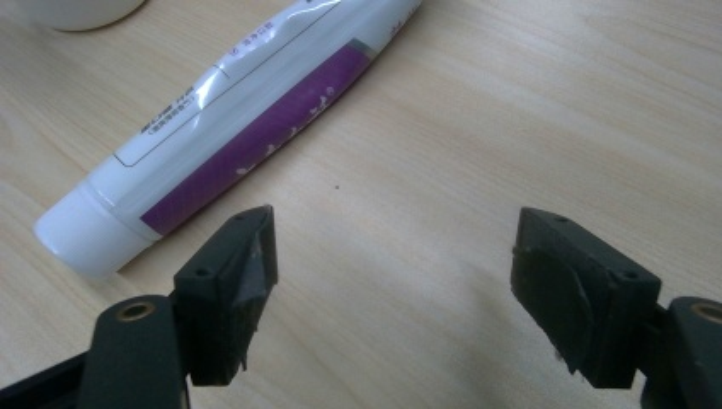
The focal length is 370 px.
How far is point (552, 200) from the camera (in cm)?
13.5
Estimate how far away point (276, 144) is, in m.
0.144
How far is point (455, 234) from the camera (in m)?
0.133
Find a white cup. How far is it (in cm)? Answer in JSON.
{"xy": [96, 17], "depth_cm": 18.1}
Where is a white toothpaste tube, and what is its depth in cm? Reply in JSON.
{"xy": [281, 75], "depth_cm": 13.8}
